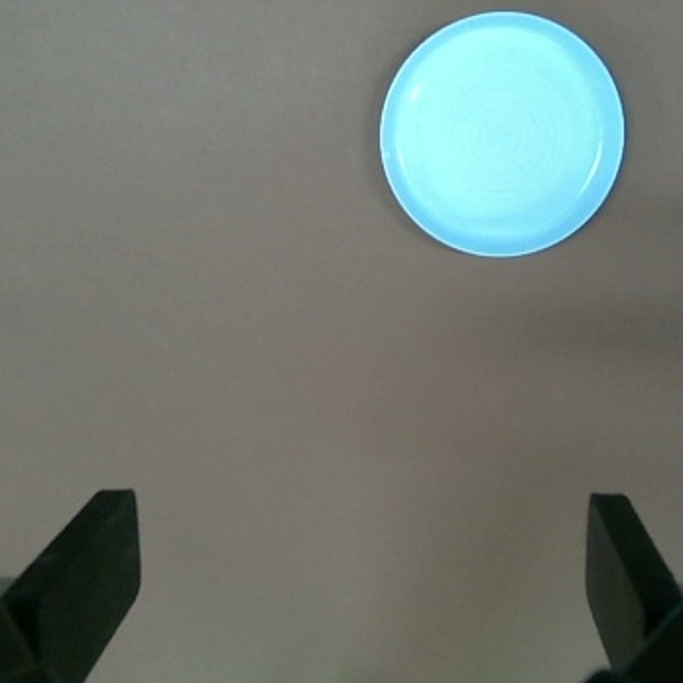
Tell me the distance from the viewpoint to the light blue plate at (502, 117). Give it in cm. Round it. about 59 centimeters
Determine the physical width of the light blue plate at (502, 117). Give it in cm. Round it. about 19 centimeters
